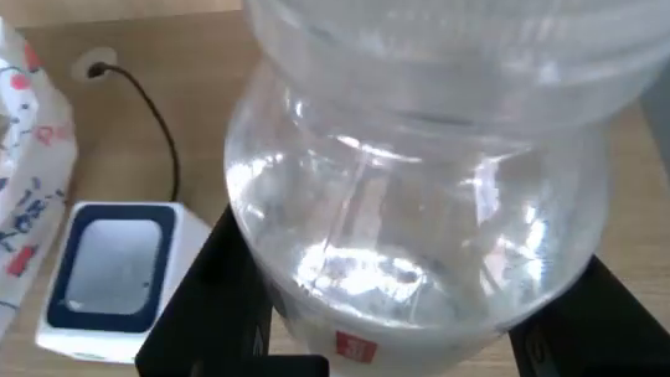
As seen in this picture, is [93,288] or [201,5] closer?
[93,288]

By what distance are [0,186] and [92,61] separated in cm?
25.2

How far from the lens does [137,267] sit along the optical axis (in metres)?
0.291

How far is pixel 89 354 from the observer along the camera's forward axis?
0.927 feet

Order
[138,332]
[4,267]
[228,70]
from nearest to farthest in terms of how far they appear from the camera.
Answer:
[138,332] < [4,267] < [228,70]

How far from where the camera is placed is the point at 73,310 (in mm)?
285

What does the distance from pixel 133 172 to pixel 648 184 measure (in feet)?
1.552

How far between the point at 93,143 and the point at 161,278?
22.9 cm

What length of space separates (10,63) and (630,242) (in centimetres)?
51.0

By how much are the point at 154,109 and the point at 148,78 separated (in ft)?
0.190

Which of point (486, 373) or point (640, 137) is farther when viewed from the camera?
point (640, 137)

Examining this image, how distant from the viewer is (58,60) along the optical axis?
1.693 feet

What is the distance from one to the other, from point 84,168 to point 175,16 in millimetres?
226

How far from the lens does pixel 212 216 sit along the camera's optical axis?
369 millimetres

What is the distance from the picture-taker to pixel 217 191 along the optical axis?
38.3 cm

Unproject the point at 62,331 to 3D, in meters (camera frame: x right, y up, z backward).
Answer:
(-0.186, -0.098, -0.280)

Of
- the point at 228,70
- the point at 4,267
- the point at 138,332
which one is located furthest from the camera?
the point at 228,70

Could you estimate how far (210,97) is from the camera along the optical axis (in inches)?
17.76

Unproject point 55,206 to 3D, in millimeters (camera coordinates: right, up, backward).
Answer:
(-260, -17, -377)

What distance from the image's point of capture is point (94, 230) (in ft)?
1.005

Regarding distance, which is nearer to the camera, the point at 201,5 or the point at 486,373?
the point at 486,373

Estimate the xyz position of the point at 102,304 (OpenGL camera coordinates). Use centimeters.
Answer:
(-16.2, -8.1, -28.4)

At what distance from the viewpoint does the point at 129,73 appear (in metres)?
0.482
